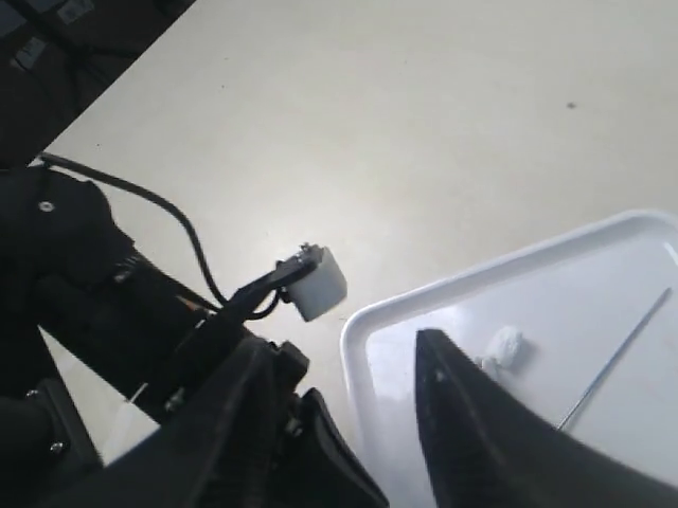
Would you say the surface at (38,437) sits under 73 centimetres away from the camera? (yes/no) Yes.
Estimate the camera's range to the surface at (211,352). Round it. Around 24 centimetres.
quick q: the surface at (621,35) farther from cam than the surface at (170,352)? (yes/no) Yes.
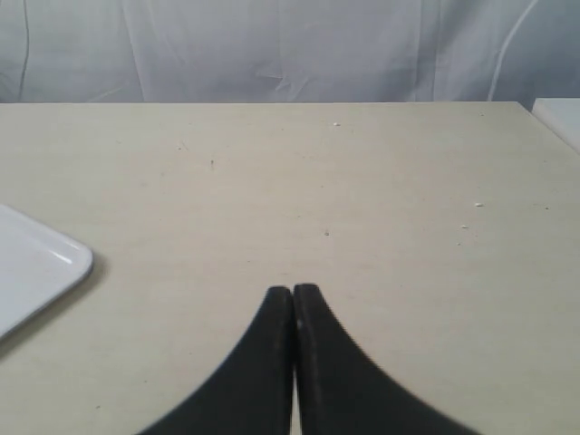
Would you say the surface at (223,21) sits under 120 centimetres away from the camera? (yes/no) Yes.
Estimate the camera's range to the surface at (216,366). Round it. Around 30 centimetres.
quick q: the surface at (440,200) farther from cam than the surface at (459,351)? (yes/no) Yes.
